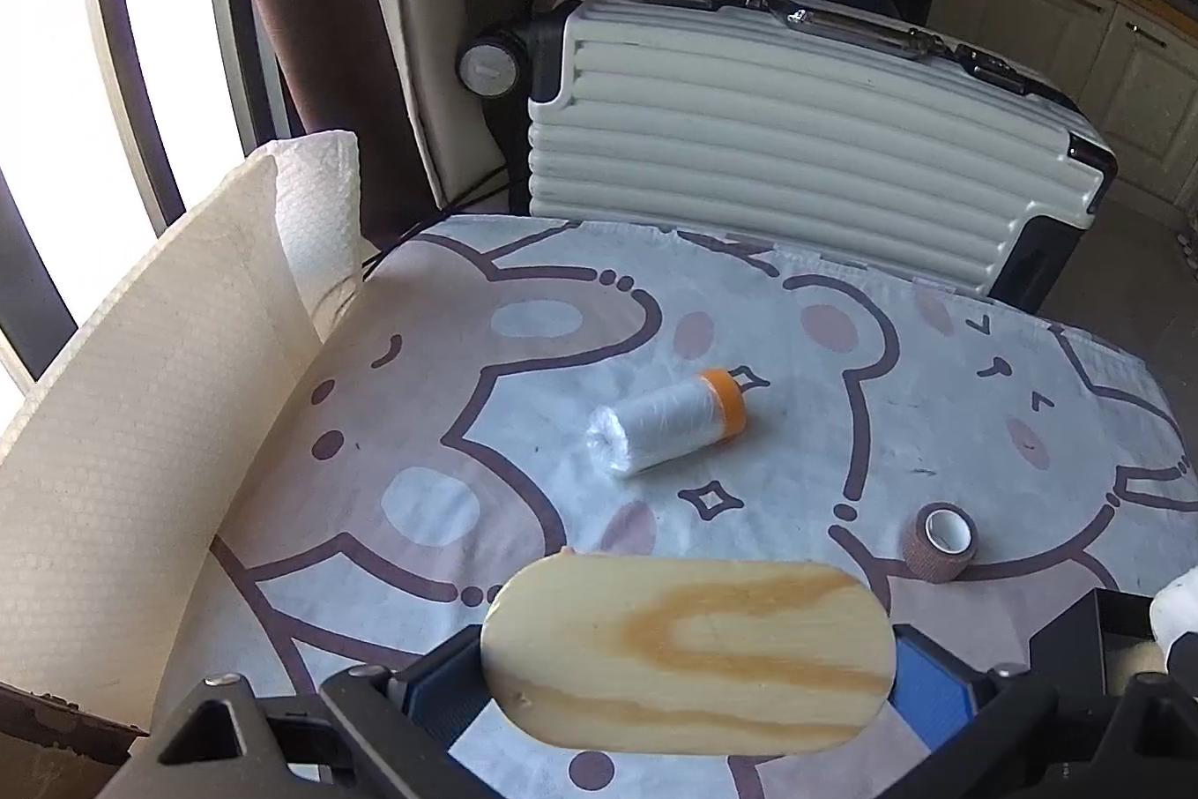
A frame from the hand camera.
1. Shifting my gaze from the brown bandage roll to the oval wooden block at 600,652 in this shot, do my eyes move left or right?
left
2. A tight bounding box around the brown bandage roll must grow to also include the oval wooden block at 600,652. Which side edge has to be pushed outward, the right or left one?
left
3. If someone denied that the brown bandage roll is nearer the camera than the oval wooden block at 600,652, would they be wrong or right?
right
